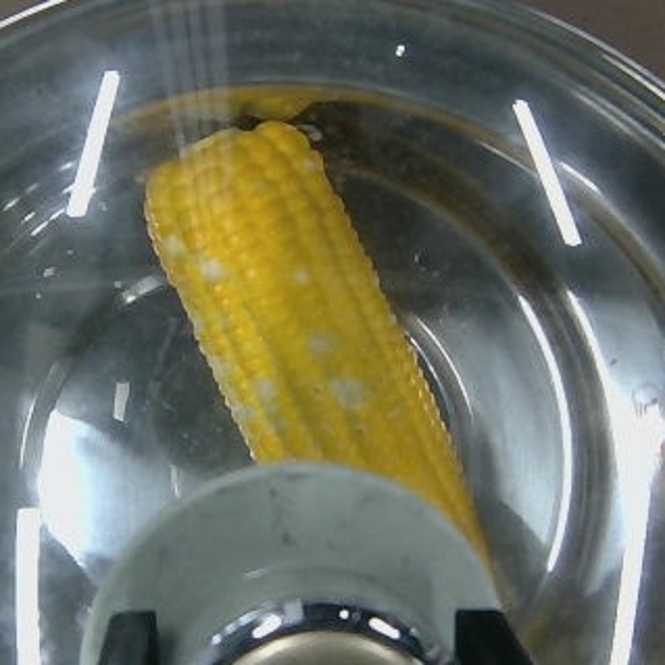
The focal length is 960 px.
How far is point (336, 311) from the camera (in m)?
0.228
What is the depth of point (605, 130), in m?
0.201
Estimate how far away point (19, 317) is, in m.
0.267
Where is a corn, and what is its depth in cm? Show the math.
Position in the image: (263, 261)
Edge pixels: (228, 406), (397, 325)
Size in the image = √((397 - 228)² + (406 - 325)²) = 187 px
Real size ≈ 4.6 cm
Depth = focal length × real size / size in the image = 960 × 4.6 / 187 = 23.6 cm
